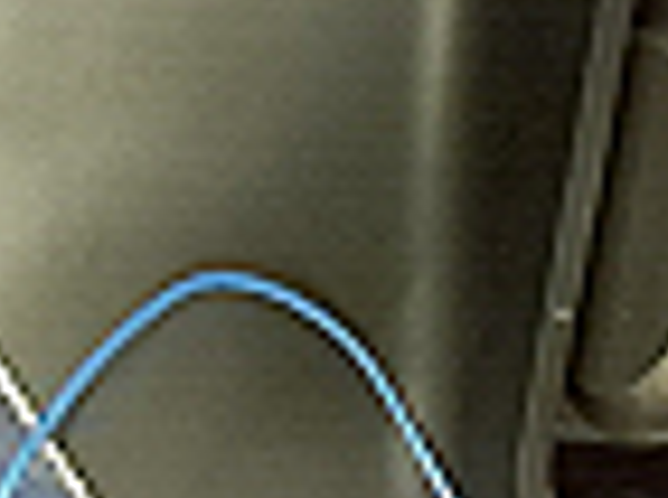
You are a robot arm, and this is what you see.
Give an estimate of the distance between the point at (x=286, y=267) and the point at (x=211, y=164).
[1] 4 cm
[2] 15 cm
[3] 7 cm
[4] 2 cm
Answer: 1
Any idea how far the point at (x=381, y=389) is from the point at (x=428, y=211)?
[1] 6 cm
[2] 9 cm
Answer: 1
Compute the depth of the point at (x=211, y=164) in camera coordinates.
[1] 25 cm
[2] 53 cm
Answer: 1
